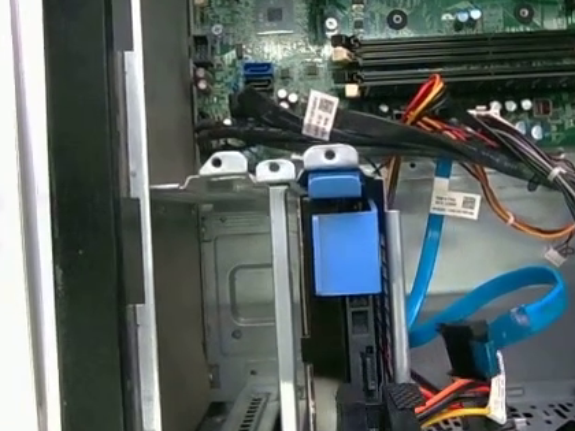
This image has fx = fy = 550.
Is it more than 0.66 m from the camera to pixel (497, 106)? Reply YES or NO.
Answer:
NO
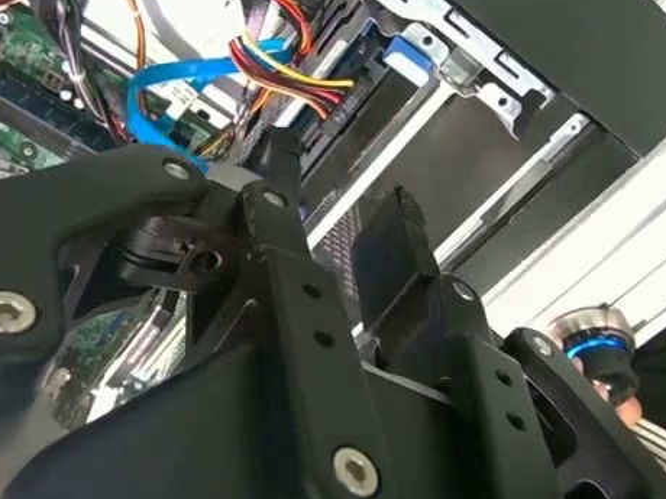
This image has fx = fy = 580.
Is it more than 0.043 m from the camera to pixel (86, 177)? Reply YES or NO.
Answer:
YES
